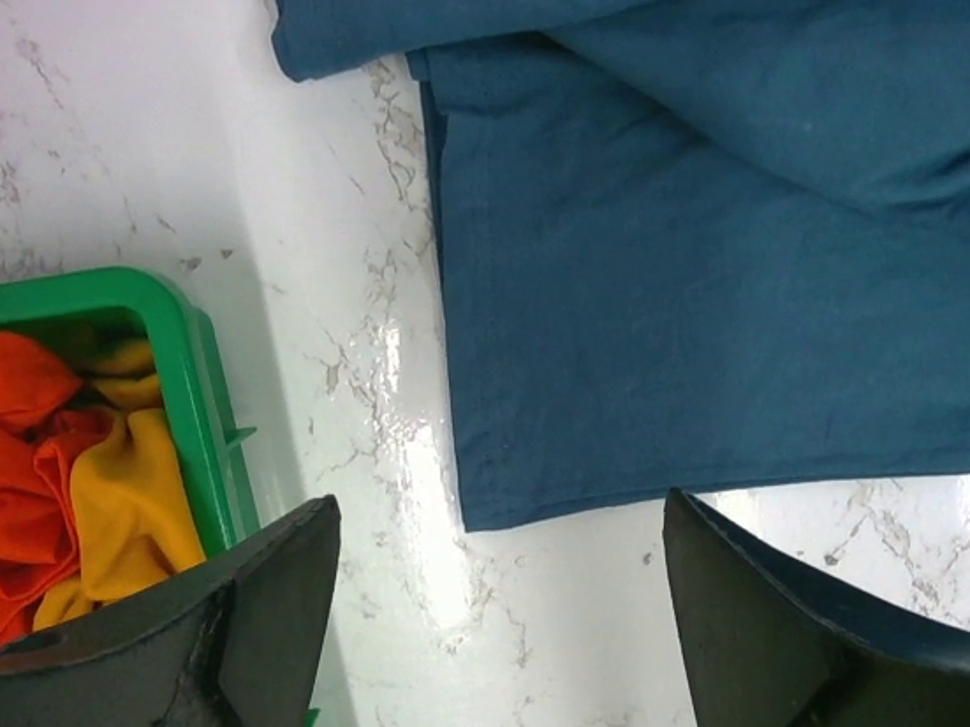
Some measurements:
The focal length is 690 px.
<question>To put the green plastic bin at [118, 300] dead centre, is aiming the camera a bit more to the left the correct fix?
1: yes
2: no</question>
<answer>1</answer>
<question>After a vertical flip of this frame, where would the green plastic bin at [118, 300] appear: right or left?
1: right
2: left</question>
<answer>2</answer>
